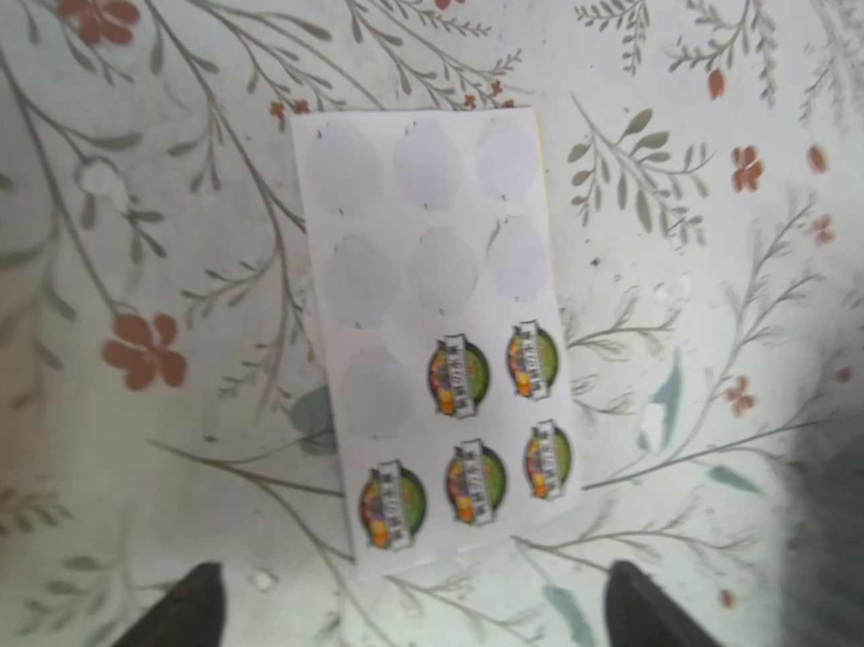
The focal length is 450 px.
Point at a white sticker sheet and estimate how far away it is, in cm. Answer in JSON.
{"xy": [432, 338], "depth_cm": 12.9}
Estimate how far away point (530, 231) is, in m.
0.14
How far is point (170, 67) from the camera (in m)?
0.11
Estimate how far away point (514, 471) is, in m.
0.14
